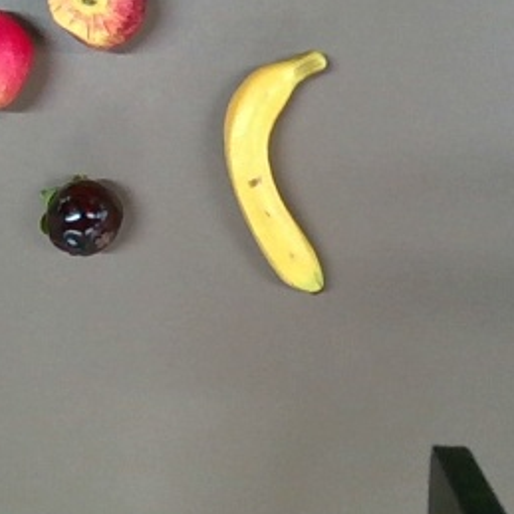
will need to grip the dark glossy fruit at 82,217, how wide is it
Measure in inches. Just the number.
2.4
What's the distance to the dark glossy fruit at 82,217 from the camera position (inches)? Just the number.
23.4
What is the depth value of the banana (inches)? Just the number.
23.1
